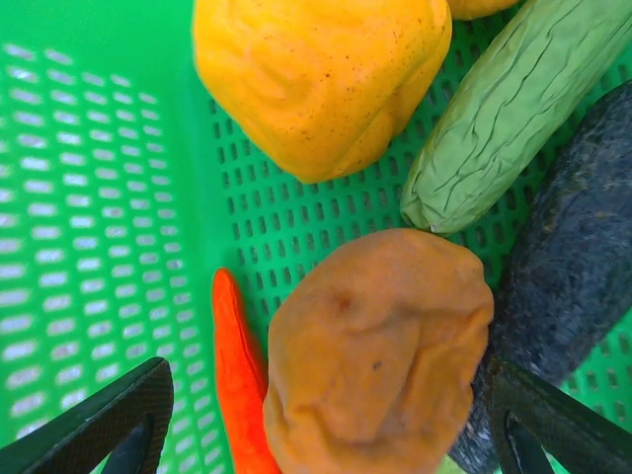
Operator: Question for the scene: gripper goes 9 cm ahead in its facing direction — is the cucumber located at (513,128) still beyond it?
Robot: no
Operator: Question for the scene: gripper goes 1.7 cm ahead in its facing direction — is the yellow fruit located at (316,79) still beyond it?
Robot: yes
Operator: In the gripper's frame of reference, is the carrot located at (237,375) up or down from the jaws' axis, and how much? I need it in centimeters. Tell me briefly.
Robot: Move 3.9 cm down.
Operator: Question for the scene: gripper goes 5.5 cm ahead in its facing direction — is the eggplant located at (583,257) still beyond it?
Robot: no
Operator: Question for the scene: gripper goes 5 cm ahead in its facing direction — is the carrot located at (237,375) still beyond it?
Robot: no
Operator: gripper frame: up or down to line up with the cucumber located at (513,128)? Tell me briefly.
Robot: Shift up.
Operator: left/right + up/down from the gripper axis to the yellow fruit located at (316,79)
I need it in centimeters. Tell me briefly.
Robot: Just 0.3 cm left and 6.6 cm up.
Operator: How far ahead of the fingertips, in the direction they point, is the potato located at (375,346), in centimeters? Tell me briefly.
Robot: About 0.7 cm along the axis.
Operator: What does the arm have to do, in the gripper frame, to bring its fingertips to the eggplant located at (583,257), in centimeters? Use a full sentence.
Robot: The gripper should go 7.1 cm right, 2.1 cm up and 2.4 cm forward.
